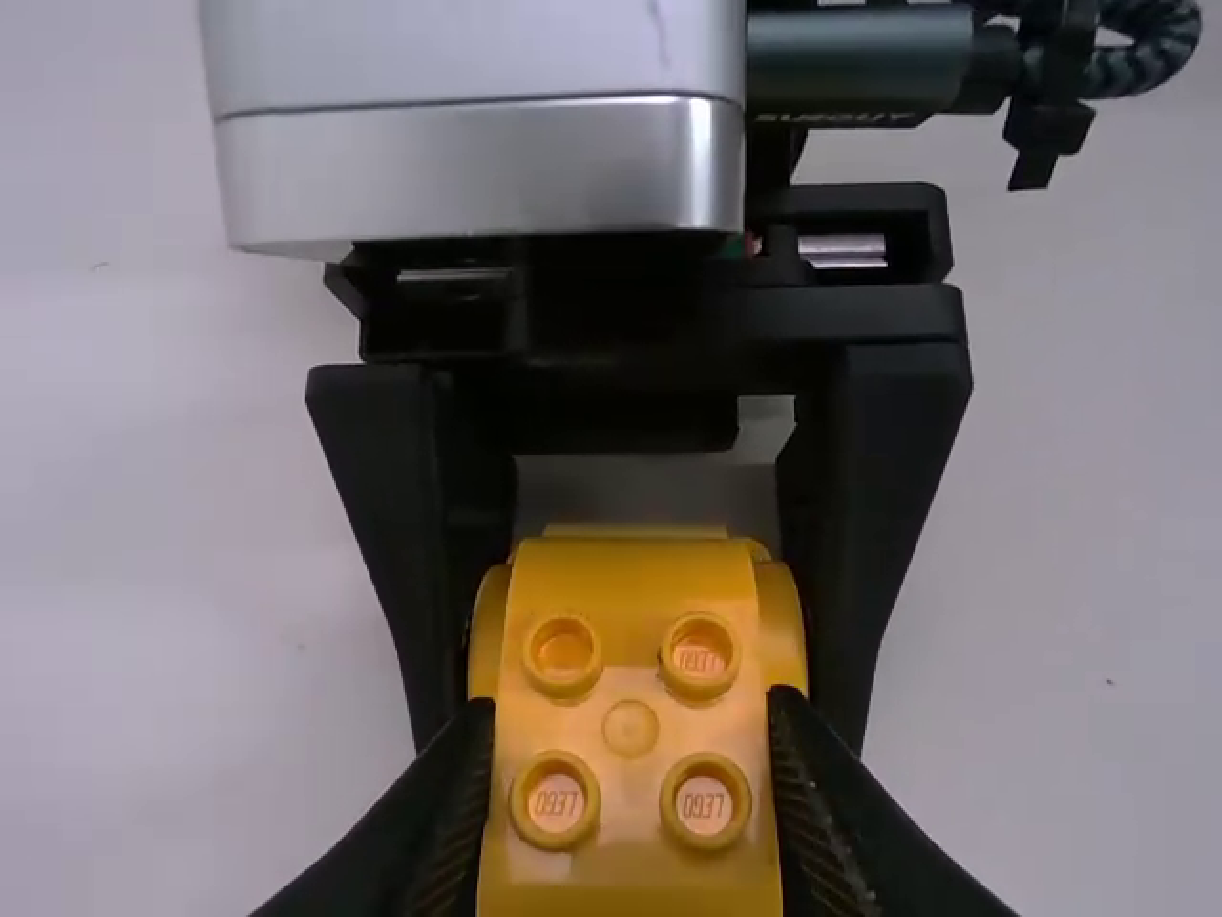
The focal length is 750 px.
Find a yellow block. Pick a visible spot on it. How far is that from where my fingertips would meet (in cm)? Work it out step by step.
Where the fingertips would meet: pixel (631, 736), depth ≈ 9.5 cm
Yellow block: pixel (631, 650), depth ≈ 9.1 cm
Forward = object depth − fingertip depth = 9.1 − 9.5 = -0.4 cm
Right of the fingertips ≈ 0.0 cm
Down from the fingertips ≈ -1.2 cm
Total distance = √(forward² + right² + down²) = √((-0.4)² + 0.0² + (-1.2)²) = 1.3 cm
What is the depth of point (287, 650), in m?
0.154
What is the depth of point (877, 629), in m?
0.110
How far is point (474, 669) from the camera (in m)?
0.098
